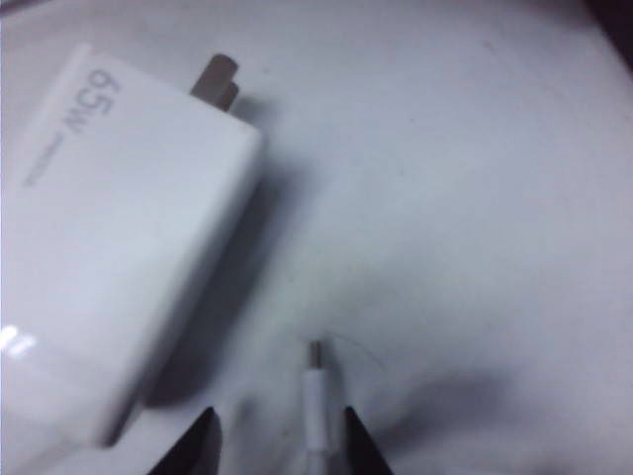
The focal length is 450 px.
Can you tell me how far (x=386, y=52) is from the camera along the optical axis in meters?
0.13

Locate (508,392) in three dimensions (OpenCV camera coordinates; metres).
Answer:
(0.052, 0.044, 0.126)

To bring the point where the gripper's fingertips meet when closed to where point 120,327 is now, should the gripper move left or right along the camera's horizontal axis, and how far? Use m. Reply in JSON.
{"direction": "left", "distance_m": 0.028}

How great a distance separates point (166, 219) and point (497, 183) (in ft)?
0.32

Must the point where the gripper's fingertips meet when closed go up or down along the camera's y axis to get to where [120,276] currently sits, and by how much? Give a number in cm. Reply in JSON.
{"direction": "up", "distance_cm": 3.0}

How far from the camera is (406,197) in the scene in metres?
0.13

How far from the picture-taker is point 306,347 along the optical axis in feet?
0.39

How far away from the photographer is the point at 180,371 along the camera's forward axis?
0.11 meters

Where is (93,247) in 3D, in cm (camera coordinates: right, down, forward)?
(-4.2, 0.2, 8.3)

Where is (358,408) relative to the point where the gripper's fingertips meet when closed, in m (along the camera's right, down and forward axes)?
(0.018, 0.008, 0.023)

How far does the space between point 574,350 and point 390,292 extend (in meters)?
0.06

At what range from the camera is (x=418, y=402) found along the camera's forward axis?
0.12m

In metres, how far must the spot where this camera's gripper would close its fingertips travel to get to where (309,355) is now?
0.02

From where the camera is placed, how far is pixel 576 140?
0.14m

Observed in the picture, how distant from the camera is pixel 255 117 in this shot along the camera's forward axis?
125 millimetres

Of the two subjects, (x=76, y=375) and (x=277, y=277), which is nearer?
(x=76, y=375)

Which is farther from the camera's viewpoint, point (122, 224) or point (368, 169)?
point (368, 169)

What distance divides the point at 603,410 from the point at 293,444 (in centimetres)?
9.1

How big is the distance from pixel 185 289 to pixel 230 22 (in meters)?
0.08

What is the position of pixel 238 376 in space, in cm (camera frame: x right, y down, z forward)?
(-2.1, 3.6, 11.5)

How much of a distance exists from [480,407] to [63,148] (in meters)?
0.12

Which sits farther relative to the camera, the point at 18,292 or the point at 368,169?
the point at 368,169

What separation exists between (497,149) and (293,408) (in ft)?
0.31

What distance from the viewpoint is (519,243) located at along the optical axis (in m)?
0.13

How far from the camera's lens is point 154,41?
4.84 inches
